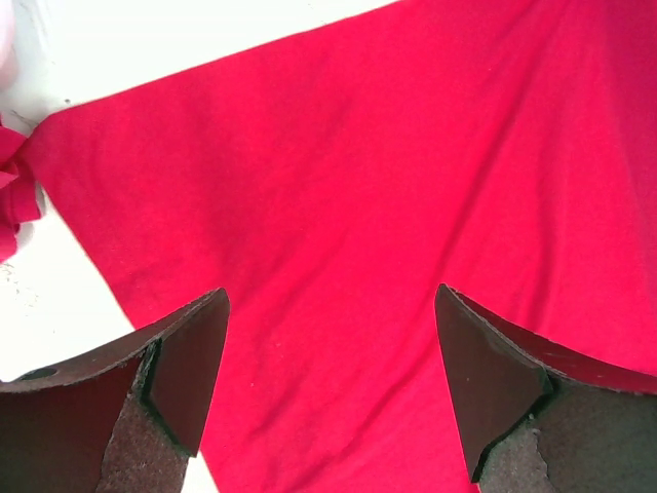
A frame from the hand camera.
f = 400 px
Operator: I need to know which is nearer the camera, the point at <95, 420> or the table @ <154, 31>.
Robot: The point at <95, 420>.
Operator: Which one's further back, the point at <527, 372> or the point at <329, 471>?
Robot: The point at <329, 471>.
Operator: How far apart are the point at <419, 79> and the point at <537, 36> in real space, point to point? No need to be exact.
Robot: 12 centimeters.
